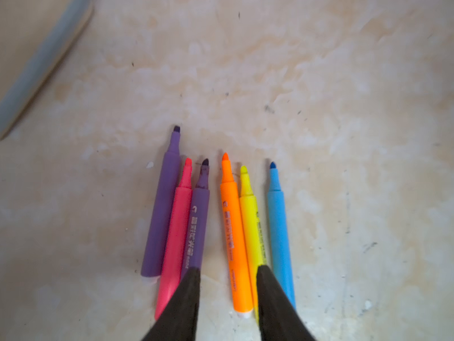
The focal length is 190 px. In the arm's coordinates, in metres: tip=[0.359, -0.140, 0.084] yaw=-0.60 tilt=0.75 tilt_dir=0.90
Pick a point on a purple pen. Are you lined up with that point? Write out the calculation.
Purple pen: pixel (151, 269)
Going straight down, the gripper lands at: (221, 256)
Error right in the picture ≈ -0.054 m
Error up in the picture ≈ -0.006 m
Picture right, in the arm's axes = (cos(yaw), sin(yaw)) = (cos(-0.60), sin(-0.60)) = (0.825, -0.565)
Picture up, in the arm's axes = (-sin(yaw), cos(yaw)) = (0.565, 0.825)
Move = error right × picture right + error up × picture up = -0.054 × (0.825, -0.565) + (-0.006) × (0.565, 0.825) = (-0.048, 0.026) m
New position = tip + move = (0.359, -0.140) + (-0.048, 0.026) = (0.311, -0.114) m
Length of the move = √((-0.048)² + 0.026²) = 0.055 m
Lined up (within 0.02 m)? 0.055 ≥ 0.02, so no
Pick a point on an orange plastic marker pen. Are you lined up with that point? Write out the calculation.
Orange plastic marker pen: pixel (238, 264)
Going straight down, the gripper lands at: (221, 256)
Error right in the picture ≈ 0.012 m
Error up in the picture ≈ -0.004 m
Picture right, in the arm's axes = (cos(yaw), sin(yaw)) = (cos(-0.60), sin(-0.60)) = (0.825, -0.565)
Picture up, in the arm's axes = (-sin(yaw), cos(yaw)) = (0.565, 0.825)
Move = error right × picture right + error up × picture up = 0.012 × (0.825, -0.565) + (-0.004) × (0.565, 0.825) = (0.008, -0.010) m
New position = tip + move = (0.359, -0.140) + (0.008, -0.010) = (0.367, -0.150) m
Length of the move = √(0.008² + (-0.010)²) = 0.013 m
Lined up (within 0.02 m)? 0.013 < 0.02, so yes
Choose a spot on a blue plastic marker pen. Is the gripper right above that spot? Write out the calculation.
Blue plastic marker pen: pixel (276, 197)
Going straight down, the gripper lands at: (221, 256)
Error right in the picture ≈ 0.046 m
Error up in the picture ≈ 0.046 m
Picture right, in the arm's axes = (cos(yaw), sin(yaw)) = (cos(-0.60), sin(-0.60)) = (0.825, -0.565)
Picture up, in the arm's axes = (-sin(yaw), cos(yaw)) = (0.565, 0.825)
Move = error right × picture right + error up × picture up = 0.046 × (0.825, -0.565) + 0.046 × (0.565, 0.825) = (0.064, 0.012) m
New position = tip + move = (0.359, -0.140) + (0.064, 0.012) = (0.423, -0.128) m
Length of the move = √(0.064² + 0.012²) = 0.065 m
Lined up (within 0.02 m)? 0.065 ≥ 0.02, so no
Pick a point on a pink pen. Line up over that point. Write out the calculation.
Pink pen: pixel (170, 278)
Going straight down, the gripper lands at: (221, 256)
Error right in the picture ≈ -0.040 m
Error up in the picture ≈ -0.013 m
Picture right, in the arm's axes = (cos(yaw), sin(yaw)) = (cos(-0.60), sin(-0.60)) = (0.825, -0.565)
Picture up, in the arm's axes = (-sin(yaw), cos(yaw)) = (0.565, 0.825)
Move = error right × picture right + error up × picture up = -0.040 × (0.825, -0.565) + (-0.013) × (0.565, 0.825) = (-0.040, 0.012) m
New position = tip + move = (0.359, -0.140) + (-0.040, 0.012) = (0.319, -0.128) m
Length of the move = √((-0.040)² + 0.012²) = 0.042 m
Lined up before moving (within 0.02 m)? 0.042 ≥ 0.02, so no
